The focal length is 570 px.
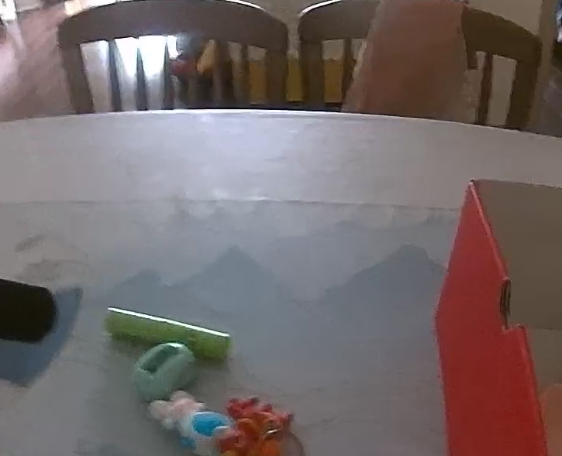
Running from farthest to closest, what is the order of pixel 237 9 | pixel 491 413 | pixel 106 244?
pixel 237 9, pixel 106 244, pixel 491 413

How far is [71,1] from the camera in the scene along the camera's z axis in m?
4.230

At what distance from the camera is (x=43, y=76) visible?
2999 mm

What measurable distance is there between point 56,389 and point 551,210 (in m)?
0.307

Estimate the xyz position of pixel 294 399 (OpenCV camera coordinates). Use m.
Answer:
(0.009, 0.094, 0.312)

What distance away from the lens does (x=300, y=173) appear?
50.7 cm

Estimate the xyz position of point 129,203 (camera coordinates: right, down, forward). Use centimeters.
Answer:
(-12.5, -2.2, 47.1)

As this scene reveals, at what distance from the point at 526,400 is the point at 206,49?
6.333 ft

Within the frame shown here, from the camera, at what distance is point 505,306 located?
0.776ft

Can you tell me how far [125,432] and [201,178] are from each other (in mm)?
261

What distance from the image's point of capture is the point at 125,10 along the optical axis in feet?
3.152

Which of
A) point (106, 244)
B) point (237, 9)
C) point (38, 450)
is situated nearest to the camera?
point (38, 450)

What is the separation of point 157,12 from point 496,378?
90.8 cm

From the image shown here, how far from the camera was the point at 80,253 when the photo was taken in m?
0.416

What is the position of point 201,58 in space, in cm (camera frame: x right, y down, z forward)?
(-26.2, -60.9, 198.9)

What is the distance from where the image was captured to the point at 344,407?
12.12 inches

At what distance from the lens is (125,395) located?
0.310 metres

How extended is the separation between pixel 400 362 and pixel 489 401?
103 mm

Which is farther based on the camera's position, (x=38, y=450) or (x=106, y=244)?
(x=106, y=244)

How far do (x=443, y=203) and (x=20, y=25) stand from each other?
4.325m

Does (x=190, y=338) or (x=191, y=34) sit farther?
(x=191, y=34)

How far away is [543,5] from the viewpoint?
5.952 ft
